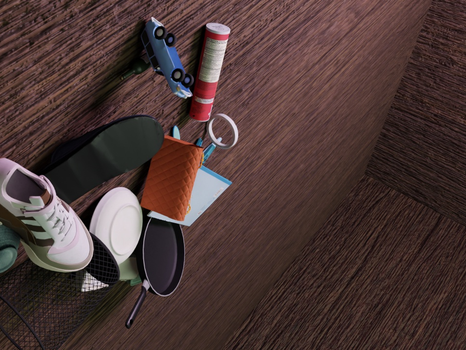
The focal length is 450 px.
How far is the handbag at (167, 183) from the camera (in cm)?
102.2
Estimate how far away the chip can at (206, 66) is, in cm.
99.4
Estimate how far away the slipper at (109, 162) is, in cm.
81.6
